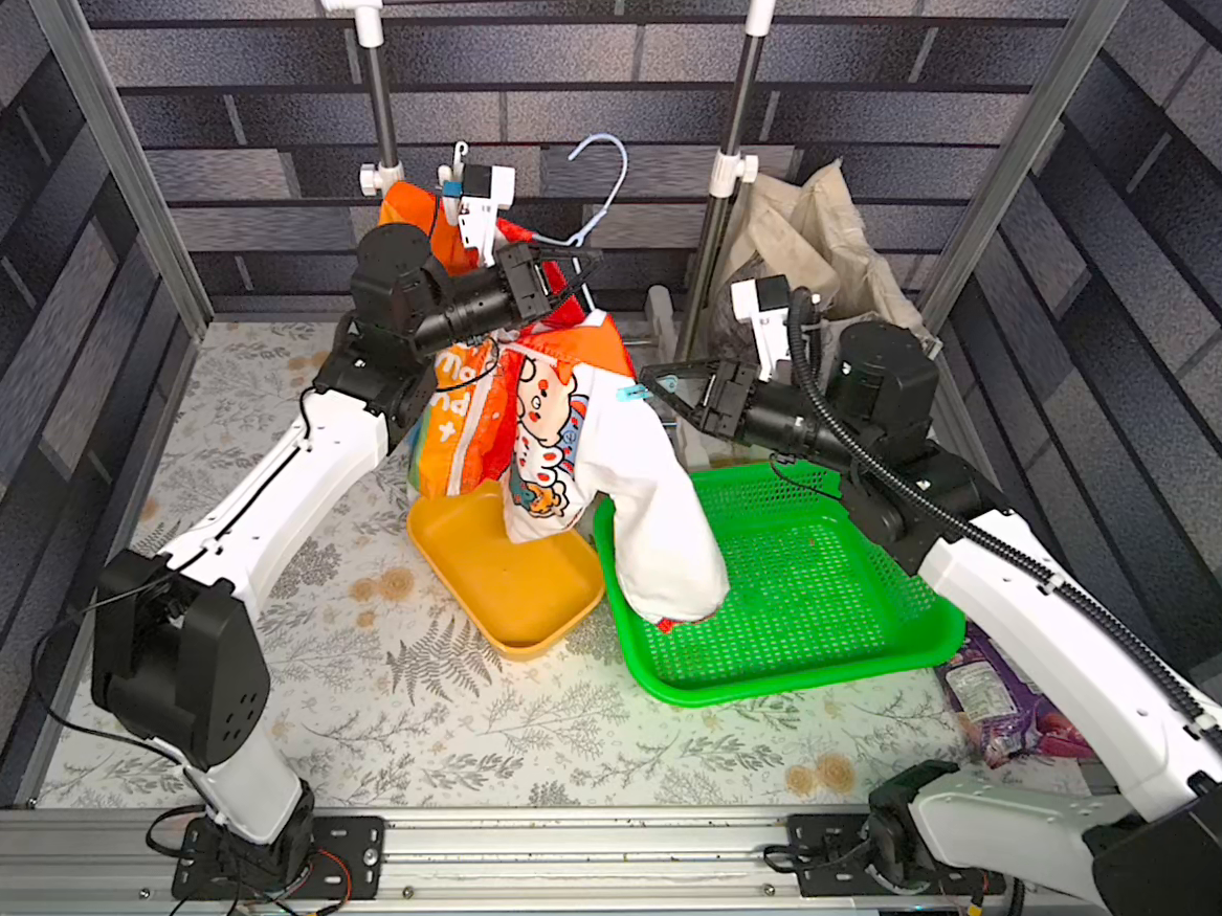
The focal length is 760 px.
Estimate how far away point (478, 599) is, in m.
0.943
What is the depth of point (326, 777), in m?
0.806
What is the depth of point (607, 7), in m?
0.909
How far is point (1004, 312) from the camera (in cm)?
108.2
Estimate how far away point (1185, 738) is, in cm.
41.3
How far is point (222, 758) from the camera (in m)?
0.481
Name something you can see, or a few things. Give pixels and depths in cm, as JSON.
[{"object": "aluminium base rail", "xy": [681, 908], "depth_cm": 73.2}, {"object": "purple plastic packet", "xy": [1009, 723], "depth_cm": 79.9}]
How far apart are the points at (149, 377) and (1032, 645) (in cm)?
112.8
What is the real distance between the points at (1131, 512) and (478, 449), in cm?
73.3
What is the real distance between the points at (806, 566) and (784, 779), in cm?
25.6
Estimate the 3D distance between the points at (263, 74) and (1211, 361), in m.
1.090
